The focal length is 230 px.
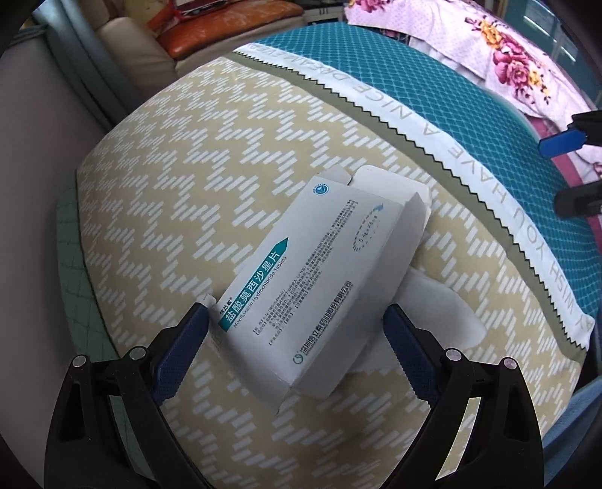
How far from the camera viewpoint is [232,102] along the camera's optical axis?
0.198 meters

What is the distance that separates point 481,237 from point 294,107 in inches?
7.57

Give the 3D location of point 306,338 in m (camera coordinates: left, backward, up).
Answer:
(-0.005, -0.092, -0.040)

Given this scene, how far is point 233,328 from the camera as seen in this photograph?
0.104m

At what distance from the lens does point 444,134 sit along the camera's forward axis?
0.537 ft

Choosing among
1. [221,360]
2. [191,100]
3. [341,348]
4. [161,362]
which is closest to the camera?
[161,362]

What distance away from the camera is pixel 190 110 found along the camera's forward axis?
0.204 m

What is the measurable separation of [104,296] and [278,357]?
0.163 metres

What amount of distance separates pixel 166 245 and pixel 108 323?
0.290 feet

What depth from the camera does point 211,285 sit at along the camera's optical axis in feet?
0.457

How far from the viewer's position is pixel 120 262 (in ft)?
0.499

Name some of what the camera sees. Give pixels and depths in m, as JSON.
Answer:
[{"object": "white tissue", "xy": [439, 312], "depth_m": 0.115}, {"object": "white medicine box", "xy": [320, 286], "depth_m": 0.101}, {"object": "tablecloth", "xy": [181, 195], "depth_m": 0.165}]

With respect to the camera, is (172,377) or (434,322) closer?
(172,377)

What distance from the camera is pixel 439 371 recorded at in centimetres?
6.1

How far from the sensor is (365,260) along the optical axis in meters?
0.100

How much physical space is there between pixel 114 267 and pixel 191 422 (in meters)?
0.137

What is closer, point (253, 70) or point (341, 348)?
point (341, 348)

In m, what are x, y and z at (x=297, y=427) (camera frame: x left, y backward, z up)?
(-0.001, -0.104, -0.106)
